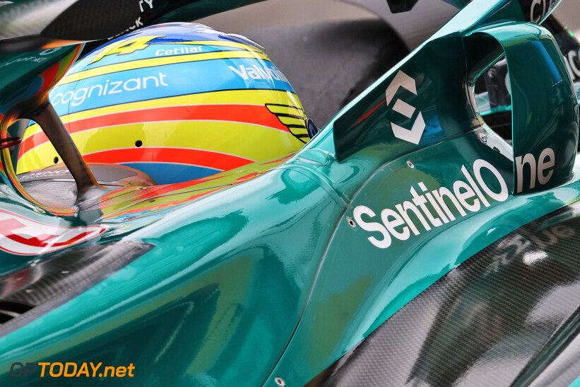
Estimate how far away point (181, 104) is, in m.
9.66
